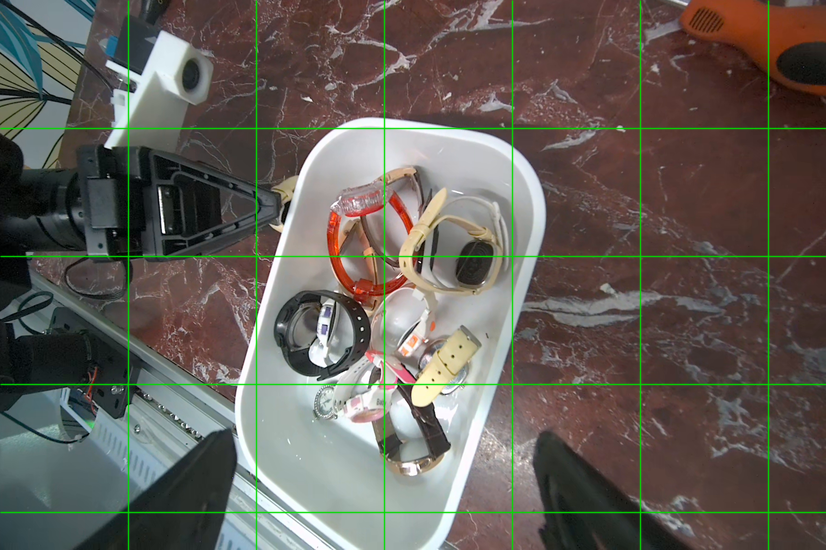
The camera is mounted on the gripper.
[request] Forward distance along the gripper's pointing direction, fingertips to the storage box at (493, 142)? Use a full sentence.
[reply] The along-axis distance from the fingertips to the storage box at (493, 142) works out to 123 mm.
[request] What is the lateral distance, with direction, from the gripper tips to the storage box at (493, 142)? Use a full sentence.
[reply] To be in line with the storage box at (493, 142), the fingertips should slide 63 mm right.
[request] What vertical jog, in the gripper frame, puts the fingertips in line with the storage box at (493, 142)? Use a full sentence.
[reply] The gripper-frame vertical offset from the gripper line to the storage box at (493, 142) comes out to 70 mm up.
